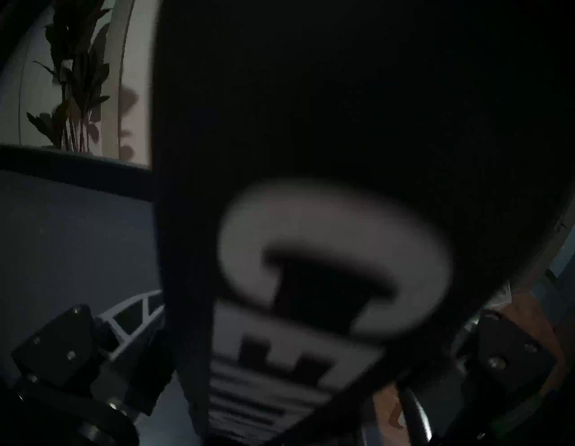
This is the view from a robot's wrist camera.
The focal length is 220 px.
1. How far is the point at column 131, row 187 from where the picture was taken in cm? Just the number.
29.0
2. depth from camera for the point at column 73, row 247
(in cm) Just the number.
21.1
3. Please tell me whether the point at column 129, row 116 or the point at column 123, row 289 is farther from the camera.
point at column 129, row 116
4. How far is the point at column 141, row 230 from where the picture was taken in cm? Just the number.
26.1
